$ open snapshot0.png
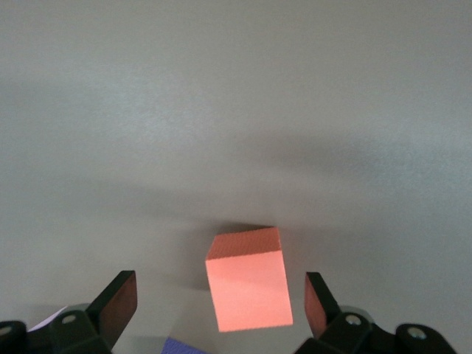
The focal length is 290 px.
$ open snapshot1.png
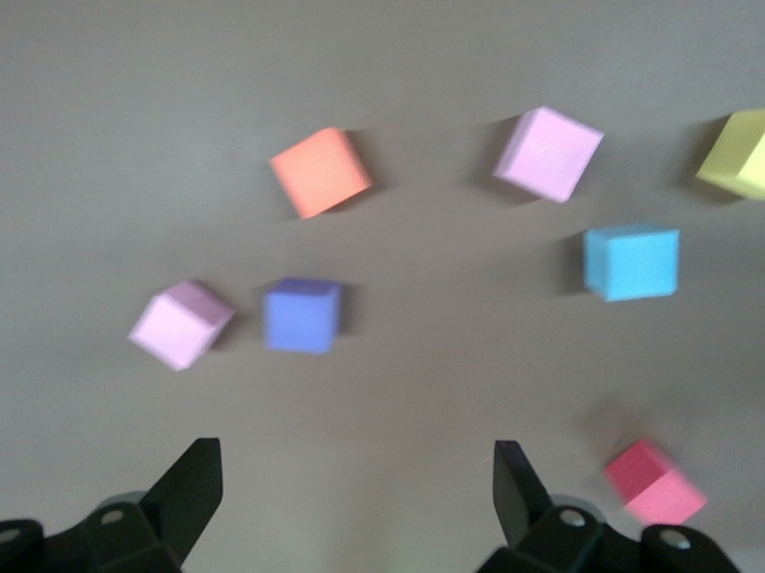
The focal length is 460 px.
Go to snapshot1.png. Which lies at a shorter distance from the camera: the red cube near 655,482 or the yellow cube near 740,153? yellow cube
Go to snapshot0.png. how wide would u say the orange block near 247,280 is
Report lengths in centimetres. 5.9
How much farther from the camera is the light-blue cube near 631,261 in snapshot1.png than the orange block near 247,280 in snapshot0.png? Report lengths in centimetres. 20.6
